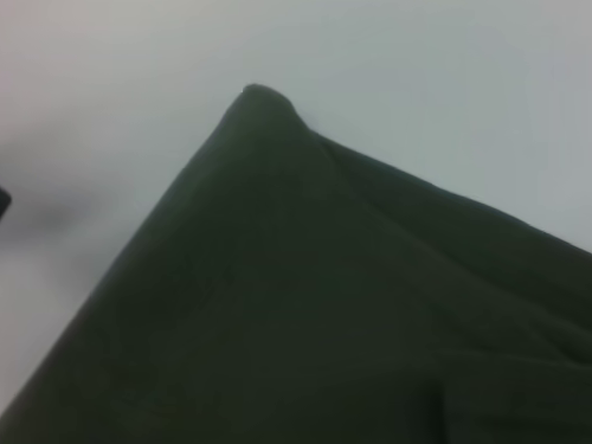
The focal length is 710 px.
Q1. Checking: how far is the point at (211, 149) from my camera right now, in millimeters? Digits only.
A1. 297

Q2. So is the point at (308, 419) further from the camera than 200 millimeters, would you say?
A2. yes

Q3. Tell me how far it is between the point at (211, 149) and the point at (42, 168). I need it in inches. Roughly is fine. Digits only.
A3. 3

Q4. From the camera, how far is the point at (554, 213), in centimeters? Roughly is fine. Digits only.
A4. 30

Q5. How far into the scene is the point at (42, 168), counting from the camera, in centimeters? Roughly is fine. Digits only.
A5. 30

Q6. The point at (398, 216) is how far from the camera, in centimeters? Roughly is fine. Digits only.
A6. 29

